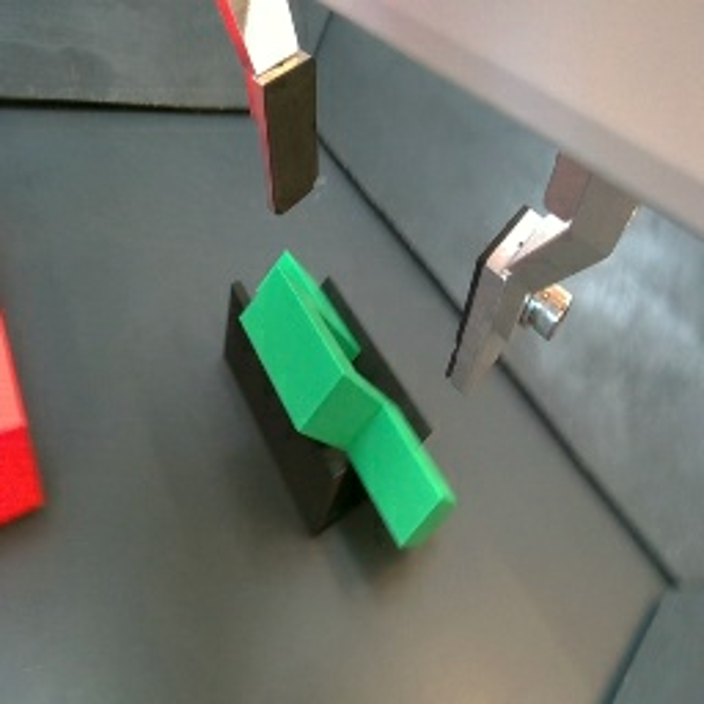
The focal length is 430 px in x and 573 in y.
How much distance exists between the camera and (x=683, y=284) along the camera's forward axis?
360 mm

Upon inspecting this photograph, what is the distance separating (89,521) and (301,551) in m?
0.111

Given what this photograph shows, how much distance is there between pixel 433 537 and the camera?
277 millimetres

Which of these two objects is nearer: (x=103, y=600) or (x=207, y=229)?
(x=103, y=600)

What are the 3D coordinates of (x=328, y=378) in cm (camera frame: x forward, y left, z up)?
(19.8, 0.7, -0.8)

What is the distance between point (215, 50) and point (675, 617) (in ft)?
1.894

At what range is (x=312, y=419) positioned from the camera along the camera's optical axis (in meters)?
0.201

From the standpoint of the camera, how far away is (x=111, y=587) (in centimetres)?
20.4

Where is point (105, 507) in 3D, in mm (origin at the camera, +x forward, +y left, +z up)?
(223, 124, -60)

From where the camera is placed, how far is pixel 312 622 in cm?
22.4

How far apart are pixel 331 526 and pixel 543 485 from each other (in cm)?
18.0

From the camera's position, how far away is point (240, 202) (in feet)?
1.374

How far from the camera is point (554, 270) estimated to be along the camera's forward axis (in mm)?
98

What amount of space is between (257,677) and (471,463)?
0.192 m

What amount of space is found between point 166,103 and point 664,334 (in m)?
0.510

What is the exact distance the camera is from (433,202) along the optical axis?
464 millimetres

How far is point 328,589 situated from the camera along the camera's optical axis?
0.778ft

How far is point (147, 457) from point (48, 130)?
28.7 centimetres

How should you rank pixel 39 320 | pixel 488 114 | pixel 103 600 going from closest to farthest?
pixel 103 600 → pixel 39 320 → pixel 488 114

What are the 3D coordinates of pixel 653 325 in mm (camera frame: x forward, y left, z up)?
(361, -262, 19)

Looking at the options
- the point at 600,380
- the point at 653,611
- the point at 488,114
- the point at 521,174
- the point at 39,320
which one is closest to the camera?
the point at 39,320

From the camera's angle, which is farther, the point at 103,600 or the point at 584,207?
the point at 103,600

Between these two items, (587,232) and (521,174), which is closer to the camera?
(587,232)
